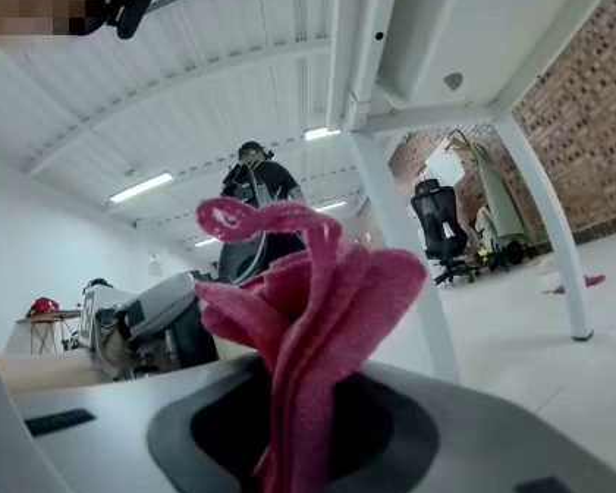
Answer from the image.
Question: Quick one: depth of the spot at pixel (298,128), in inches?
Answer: around 130.3 in

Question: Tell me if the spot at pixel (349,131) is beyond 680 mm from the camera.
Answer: no

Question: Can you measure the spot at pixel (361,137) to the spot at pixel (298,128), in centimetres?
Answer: around 333.6 cm

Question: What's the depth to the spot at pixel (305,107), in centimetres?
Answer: around 291.5 cm

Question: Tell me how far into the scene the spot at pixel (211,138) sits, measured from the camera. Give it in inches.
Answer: around 115.6 in

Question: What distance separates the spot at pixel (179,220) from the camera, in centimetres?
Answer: around 497.7 cm

